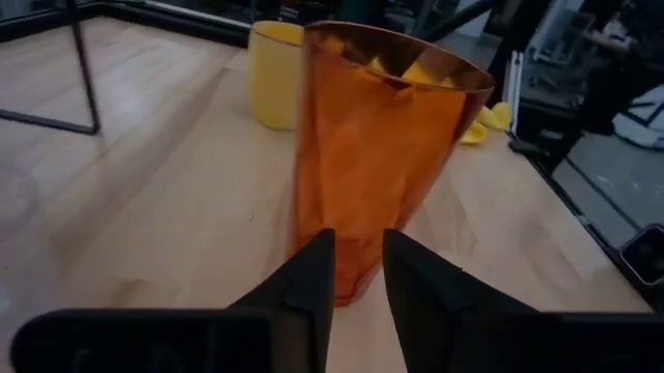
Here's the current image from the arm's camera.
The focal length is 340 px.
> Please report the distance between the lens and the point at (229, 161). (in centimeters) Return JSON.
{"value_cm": 33.1}
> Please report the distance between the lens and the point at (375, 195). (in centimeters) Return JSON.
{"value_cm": 14.6}
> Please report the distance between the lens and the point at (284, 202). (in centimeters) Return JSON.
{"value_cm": 29.9}
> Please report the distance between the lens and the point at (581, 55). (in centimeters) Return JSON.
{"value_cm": 294.9}
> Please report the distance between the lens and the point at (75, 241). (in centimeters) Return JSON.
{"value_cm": 22.0}
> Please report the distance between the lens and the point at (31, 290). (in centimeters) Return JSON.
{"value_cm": 18.9}
